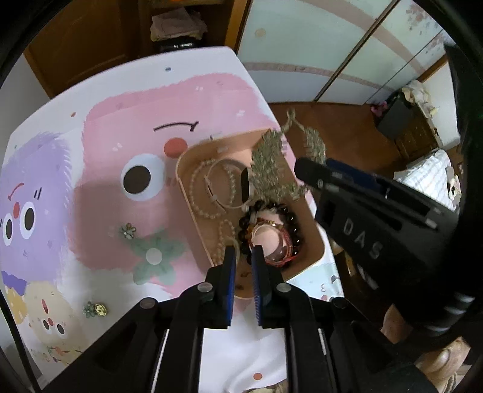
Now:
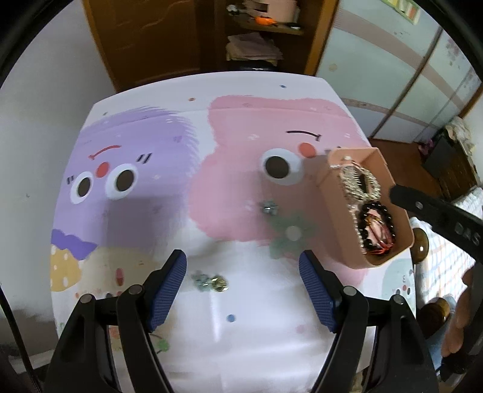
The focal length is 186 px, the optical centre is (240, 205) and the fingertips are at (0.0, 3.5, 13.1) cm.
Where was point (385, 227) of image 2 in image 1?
[286, 231]
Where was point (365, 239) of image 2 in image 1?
[247, 255]
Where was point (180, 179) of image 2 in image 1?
[61, 212]
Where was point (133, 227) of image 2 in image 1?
[41, 263]
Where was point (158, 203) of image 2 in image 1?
[50, 238]
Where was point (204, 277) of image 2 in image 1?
[88, 305]
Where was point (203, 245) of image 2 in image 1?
[83, 275]
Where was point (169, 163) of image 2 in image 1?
[53, 195]
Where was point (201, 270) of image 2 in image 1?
[88, 298]
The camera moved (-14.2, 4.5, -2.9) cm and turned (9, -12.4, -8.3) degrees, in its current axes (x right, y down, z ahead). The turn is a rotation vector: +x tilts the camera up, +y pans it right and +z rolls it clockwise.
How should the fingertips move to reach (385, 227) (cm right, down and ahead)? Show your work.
In image 1: (286, 231)
Lens distortion: too large to triangulate
Depth ≈ 23.9 cm
Right of the camera ≈ 24.2 cm
Down from the camera ≈ 3.7 cm
From the fingertips = (right, down, depth) - fingertips = (24.2, 3.7, 23.9) - (0.0, 3.5, 13.1) = (24.2, 0.2, 10.8) cm
Between the fingers? no
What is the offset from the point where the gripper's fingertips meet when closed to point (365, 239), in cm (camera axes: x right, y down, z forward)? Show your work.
In image 1: (247, 255)
Lens distortion: too large to triangulate
Depth ≈ 22.9 cm
Right of the camera ≈ 18.6 cm
Down from the camera ≈ 5.2 cm
From the fingertips = (right, down, depth) - fingertips = (18.6, 5.2, 22.9) - (0.0, 3.5, 13.1) = (18.6, 1.7, 9.8) cm
Between the fingers? no
